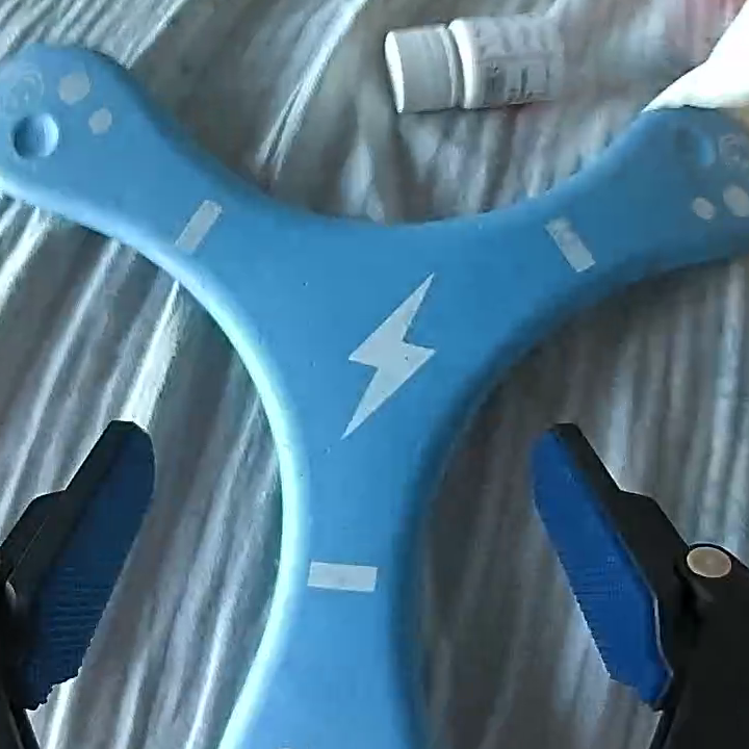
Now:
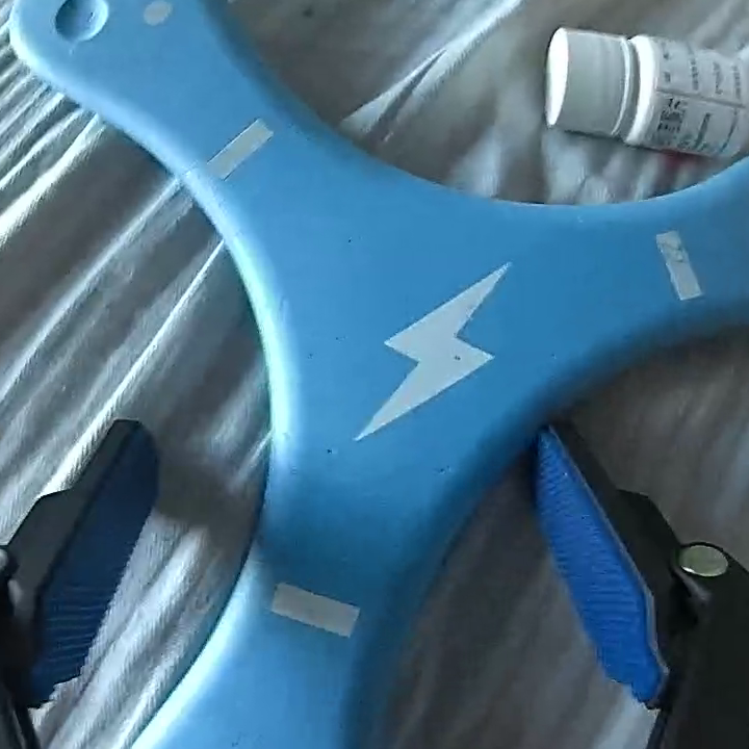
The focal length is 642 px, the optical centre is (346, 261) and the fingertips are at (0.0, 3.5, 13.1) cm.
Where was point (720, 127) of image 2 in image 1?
[538, 76]
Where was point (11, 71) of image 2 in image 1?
out of view
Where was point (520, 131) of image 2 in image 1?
[379, 124]
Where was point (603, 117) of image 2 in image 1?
[440, 95]
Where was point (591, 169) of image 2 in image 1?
[442, 138]
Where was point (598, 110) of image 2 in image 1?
[434, 91]
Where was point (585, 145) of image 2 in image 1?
[432, 120]
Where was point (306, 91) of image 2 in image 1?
[213, 145]
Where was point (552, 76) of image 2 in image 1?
[392, 73]
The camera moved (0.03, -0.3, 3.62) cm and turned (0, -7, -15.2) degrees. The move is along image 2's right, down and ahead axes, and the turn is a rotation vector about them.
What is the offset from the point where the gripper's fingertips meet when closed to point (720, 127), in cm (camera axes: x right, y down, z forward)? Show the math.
In image 1: (538, 76)
Lens distortion: too large to triangulate
Depth ≈ 13.6 cm
Right of the camera ≈ 9.2 cm
Down from the camera ≈ -3.3 cm
Offset = (right, down, depth) - fingertips = (9.2, -3.3, 13.6) - (0.0, 3.5, 13.1) = (9.2, -6.8, 0.5) cm
Between the fingers? no
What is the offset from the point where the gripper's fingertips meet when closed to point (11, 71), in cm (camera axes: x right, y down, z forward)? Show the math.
In image 1: out of view, so can't triangulate
Depth ≈ 16.0 cm
Right of the camera ≈ -9.6 cm
Down from the camera ≈ -5.4 cm
Offset = (right, down, depth) - fingertips = (-9.6, -5.4, 16.0) - (0.0, 3.5, 13.1) = (-9.6, -8.9, 2.9) cm
Between the fingers? no
